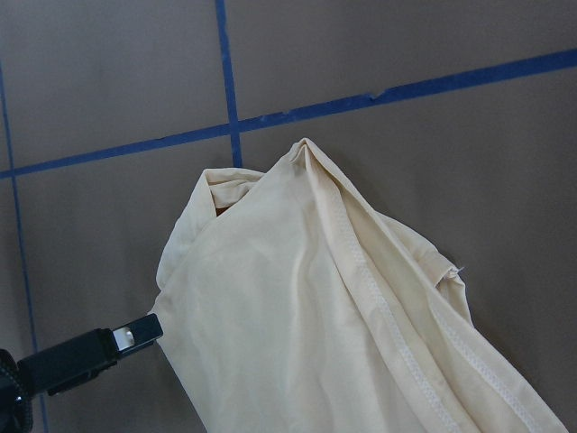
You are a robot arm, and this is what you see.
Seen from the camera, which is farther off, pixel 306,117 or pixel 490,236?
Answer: Pixel 306,117 is the farther one.
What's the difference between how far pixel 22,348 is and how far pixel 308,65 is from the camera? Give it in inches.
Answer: 11.4 in behind.
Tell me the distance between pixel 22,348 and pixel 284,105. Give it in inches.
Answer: About 21.9 in apart.
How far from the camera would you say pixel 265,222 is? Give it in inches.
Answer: Roughly 13.0 in from the viewpoint.
